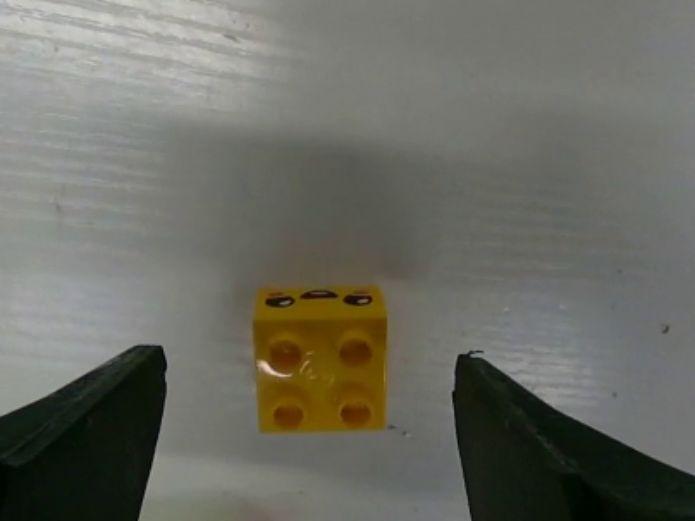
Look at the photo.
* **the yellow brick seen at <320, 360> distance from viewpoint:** 16.1 centimeters.
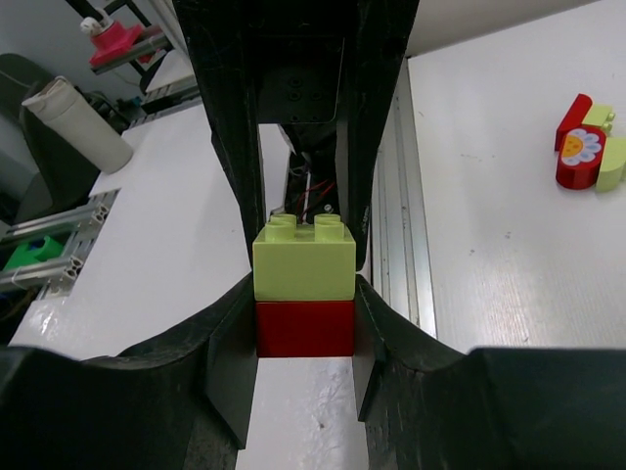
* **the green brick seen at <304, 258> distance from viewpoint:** 11.7 centimeters.
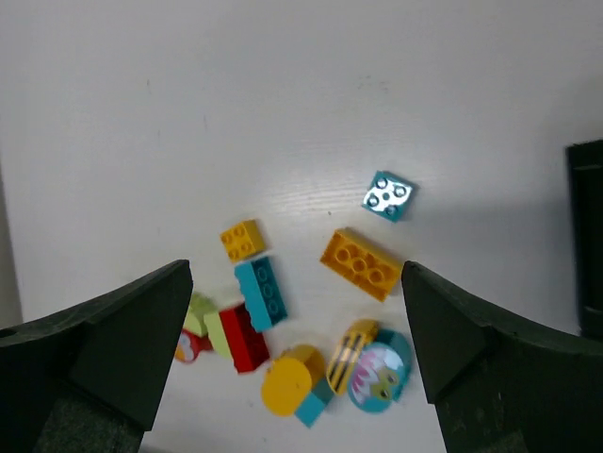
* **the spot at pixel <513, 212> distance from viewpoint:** 27.3 centimeters.
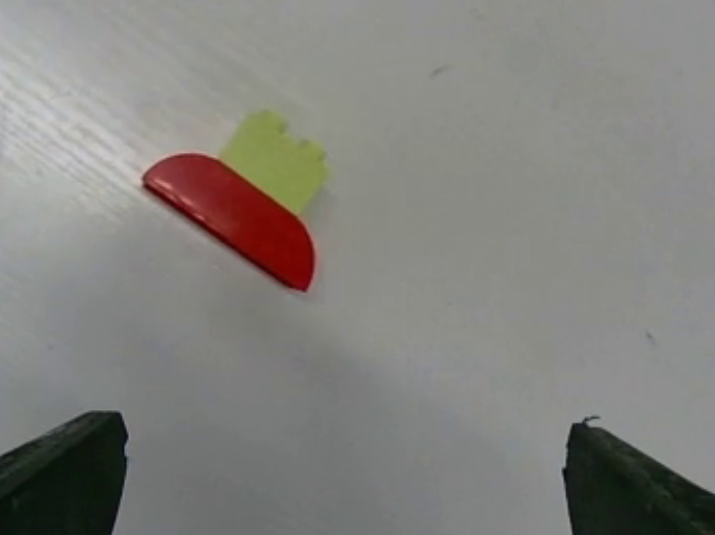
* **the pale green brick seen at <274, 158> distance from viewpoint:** 26.6 centimeters.
